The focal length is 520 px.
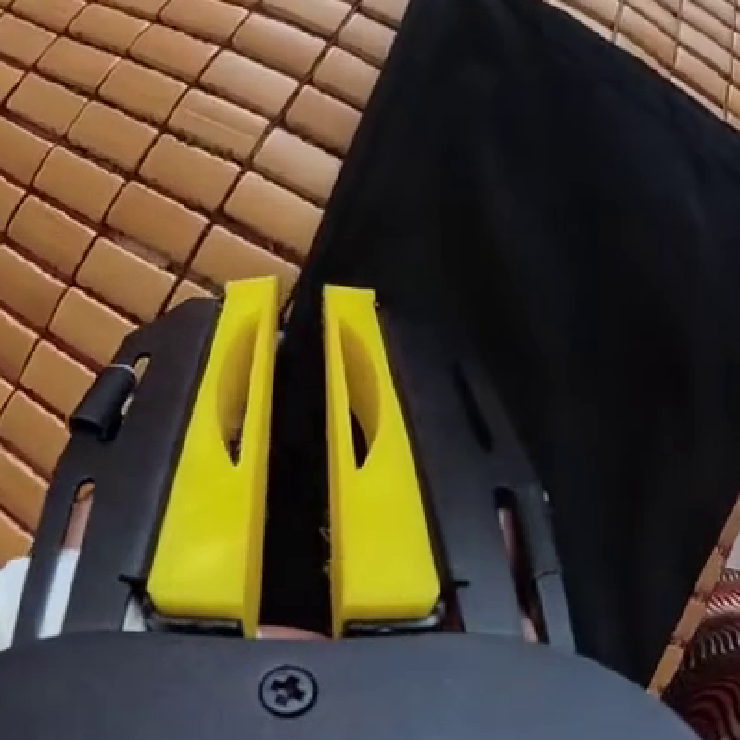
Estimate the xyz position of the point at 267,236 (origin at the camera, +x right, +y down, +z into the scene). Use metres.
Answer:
(-0.038, -0.049, 0.187)

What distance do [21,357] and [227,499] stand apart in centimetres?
15.0

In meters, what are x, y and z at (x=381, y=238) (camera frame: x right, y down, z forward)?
(0.005, -0.049, 0.192)

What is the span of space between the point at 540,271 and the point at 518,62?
0.10m

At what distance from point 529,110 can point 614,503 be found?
0.551ft

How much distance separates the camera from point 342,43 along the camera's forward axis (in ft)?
0.64

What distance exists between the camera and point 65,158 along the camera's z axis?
0.18 metres

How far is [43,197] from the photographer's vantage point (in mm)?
175

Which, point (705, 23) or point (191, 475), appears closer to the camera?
point (191, 475)

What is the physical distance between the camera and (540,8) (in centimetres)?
20.7

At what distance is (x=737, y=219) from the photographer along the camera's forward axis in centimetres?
21.8

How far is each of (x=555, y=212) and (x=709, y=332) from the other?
0.09m

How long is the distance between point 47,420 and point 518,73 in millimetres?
244

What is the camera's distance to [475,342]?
0.639 ft

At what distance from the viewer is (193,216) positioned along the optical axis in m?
0.18

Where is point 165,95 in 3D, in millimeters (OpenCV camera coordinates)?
(-83, -111, 182)

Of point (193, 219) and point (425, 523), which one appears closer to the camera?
point (425, 523)

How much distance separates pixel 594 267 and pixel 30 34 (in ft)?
0.90

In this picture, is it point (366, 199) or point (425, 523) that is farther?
point (366, 199)

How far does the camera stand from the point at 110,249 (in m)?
0.18

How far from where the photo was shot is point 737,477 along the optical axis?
0.709ft
